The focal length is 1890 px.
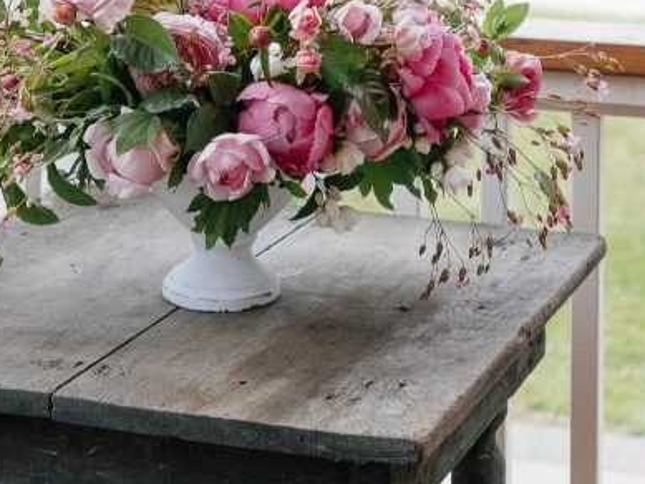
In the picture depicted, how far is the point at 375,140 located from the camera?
4.55ft

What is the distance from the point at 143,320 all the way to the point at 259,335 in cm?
10

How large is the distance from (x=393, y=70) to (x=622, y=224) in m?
4.09

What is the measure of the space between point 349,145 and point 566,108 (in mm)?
320

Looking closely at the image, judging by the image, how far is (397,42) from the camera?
1373mm

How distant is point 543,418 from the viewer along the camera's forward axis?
512 centimetres

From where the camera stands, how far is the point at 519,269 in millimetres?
1673

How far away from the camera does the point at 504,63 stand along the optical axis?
1.53 m

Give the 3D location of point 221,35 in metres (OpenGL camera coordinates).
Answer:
(-0.07, 0.15, -1.40)

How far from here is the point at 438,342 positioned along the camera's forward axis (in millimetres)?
1482

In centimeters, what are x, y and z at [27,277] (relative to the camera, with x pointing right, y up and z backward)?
(-25, -3, -163)

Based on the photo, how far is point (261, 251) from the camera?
172cm

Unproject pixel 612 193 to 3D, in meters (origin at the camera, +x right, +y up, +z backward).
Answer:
(0.82, 0.14, -5.45)

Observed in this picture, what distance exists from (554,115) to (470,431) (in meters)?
1.38

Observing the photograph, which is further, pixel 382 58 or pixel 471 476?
pixel 471 476

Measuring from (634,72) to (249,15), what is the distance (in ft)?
2.28

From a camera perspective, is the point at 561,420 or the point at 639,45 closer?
the point at 639,45

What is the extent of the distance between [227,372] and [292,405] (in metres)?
0.08

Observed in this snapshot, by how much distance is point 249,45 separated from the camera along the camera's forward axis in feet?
4.57

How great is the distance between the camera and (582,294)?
6.81 ft

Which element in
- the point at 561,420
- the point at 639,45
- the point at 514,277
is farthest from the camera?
the point at 561,420

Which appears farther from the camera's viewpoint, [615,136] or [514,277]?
[615,136]

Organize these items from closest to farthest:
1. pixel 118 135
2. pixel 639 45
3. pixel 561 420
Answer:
pixel 118 135, pixel 639 45, pixel 561 420
